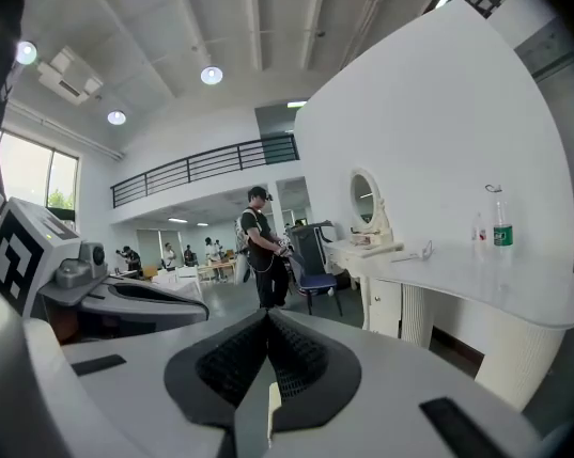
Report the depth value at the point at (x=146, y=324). About 0.08 m
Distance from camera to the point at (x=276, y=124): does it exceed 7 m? No
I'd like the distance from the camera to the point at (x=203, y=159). About 3.80 m
